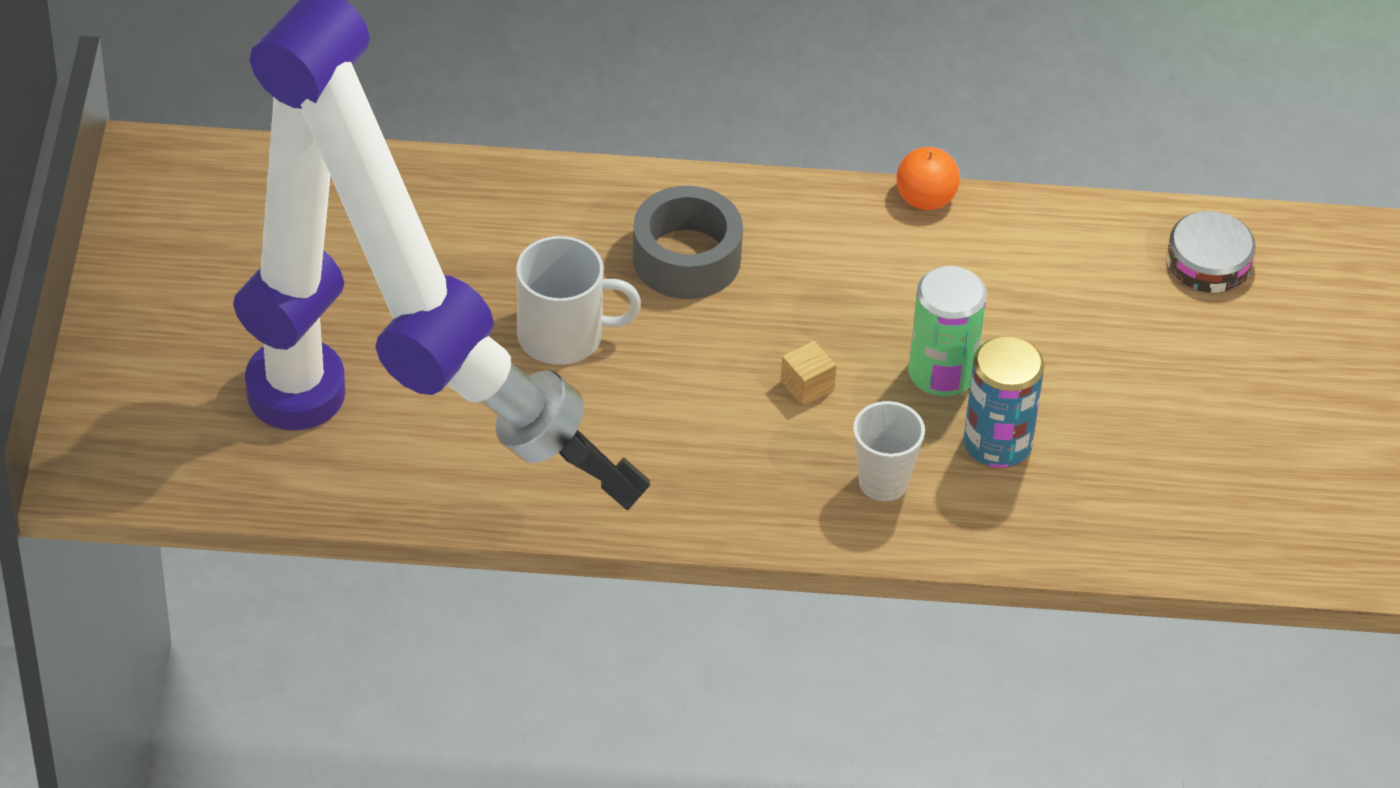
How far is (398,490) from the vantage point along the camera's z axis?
3743 millimetres

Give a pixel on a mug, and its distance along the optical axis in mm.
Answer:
(565, 300), 3778 mm

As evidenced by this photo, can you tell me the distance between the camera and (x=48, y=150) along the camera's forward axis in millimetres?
5247

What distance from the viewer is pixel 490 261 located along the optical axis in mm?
3932

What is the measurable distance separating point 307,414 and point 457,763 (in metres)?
0.97

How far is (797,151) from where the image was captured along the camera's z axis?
5.29 metres

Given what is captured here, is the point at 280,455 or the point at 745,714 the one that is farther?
the point at 745,714

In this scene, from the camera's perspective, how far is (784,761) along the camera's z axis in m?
4.66

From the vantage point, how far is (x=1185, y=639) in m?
4.79

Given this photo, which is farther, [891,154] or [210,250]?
[891,154]

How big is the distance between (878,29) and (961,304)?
173.7cm

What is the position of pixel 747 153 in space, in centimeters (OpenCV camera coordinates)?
(6.3, -31.8, 528.2)

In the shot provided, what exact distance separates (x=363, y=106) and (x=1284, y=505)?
3.189 feet

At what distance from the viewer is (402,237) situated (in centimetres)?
341.9

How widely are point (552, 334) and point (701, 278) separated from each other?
169mm

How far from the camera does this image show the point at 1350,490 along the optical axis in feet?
12.40

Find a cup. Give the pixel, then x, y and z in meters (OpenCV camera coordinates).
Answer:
(887, 448), at (0.177, 0.051, 3.765)

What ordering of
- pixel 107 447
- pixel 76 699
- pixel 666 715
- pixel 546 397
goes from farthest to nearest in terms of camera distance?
pixel 666 715 > pixel 76 699 > pixel 107 447 > pixel 546 397

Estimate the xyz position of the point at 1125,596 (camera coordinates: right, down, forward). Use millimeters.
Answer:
(393, 187, 3691)
